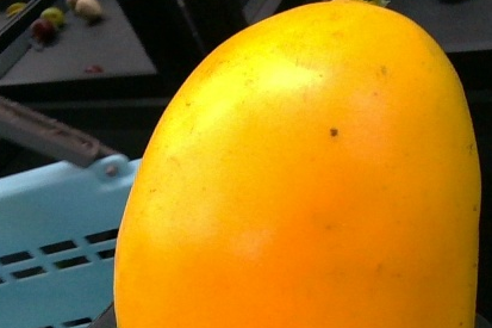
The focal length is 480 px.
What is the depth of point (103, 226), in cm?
26.2
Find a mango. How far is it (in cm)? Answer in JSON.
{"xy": [304, 252], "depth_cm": 6.4}
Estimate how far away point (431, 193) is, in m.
0.067
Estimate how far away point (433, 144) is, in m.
0.069
